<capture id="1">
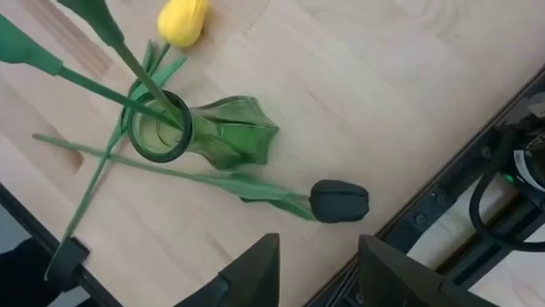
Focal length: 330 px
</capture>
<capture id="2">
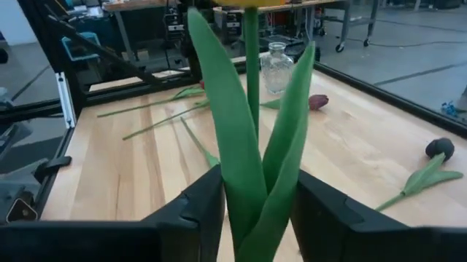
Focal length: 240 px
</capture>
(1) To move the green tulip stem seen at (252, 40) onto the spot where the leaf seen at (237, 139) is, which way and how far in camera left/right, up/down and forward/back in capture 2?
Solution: left by 6 mm, down by 42 mm and back by 12 mm
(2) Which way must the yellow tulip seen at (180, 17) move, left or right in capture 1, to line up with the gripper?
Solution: right
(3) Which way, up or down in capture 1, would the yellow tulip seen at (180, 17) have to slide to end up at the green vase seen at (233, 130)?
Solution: down
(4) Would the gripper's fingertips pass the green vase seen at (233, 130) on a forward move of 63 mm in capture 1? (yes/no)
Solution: no
